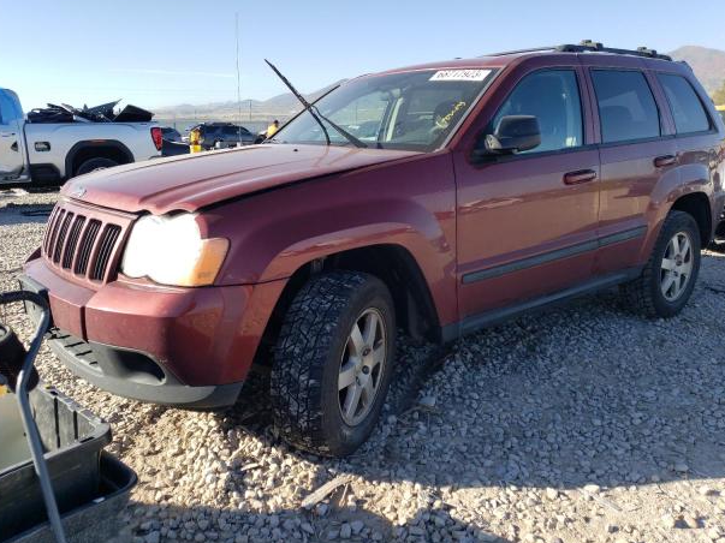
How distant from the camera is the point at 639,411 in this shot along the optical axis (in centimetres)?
339

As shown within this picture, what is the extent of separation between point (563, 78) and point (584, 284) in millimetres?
1315

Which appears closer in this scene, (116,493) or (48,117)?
(116,493)

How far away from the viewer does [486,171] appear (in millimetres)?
3260

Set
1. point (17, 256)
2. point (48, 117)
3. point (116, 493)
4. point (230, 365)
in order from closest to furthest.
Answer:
point (116, 493)
point (230, 365)
point (17, 256)
point (48, 117)

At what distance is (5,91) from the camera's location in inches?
410

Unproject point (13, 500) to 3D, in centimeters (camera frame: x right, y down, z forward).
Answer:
(-105, 69, 189)

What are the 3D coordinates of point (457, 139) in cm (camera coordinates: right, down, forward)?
(49, -68, 322)

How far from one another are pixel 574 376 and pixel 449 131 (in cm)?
166

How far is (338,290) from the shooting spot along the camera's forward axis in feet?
8.82

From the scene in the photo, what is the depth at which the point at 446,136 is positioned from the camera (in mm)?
3255

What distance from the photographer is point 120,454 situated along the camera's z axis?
288cm

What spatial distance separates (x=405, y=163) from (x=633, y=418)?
1.81 meters

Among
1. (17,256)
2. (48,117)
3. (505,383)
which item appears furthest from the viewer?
(48,117)

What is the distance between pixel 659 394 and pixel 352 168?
88.2 inches

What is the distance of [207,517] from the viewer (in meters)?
2.46

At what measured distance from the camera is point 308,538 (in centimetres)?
239

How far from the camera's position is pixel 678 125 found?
473 cm

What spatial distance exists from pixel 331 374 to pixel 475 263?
108 centimetres

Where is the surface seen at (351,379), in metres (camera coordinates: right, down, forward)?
(-0.05, 0.48, 2.82)

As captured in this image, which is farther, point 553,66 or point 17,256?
point 17,256

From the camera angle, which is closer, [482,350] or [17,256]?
[482,350]

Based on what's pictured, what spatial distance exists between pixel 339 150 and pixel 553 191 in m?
1.26
